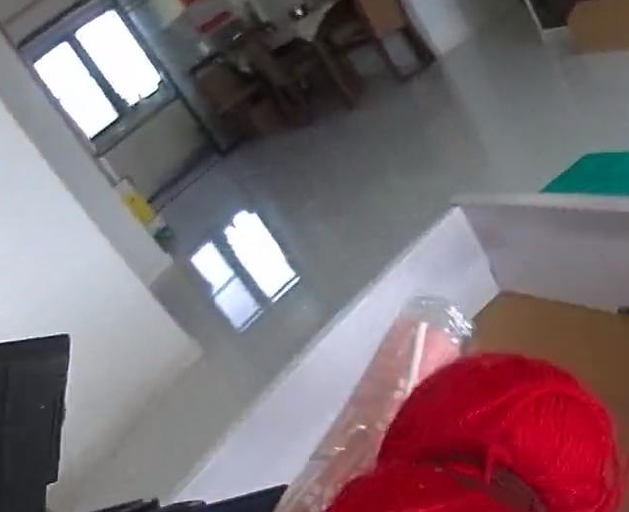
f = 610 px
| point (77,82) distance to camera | 4.8 m |
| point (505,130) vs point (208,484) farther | point (505,130) |
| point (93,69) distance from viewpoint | 4.8 m |
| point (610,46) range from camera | 2.5 m |
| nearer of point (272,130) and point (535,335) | point (535,335) |
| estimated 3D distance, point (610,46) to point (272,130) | 2.9 m |
